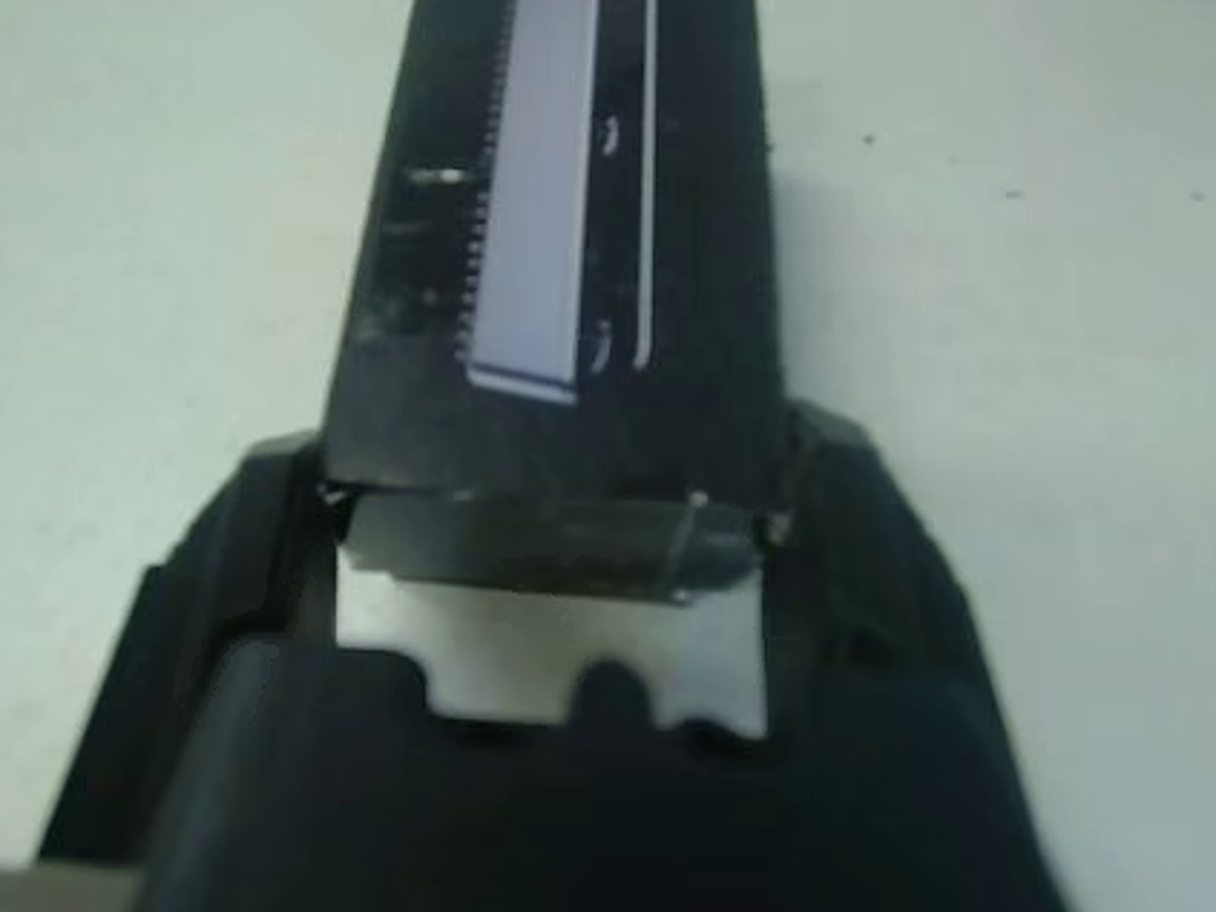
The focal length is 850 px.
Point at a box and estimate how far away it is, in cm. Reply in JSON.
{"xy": [556, 407], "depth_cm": 9.6}
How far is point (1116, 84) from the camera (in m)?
0.18
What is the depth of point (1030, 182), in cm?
17.2
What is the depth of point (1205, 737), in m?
0.12
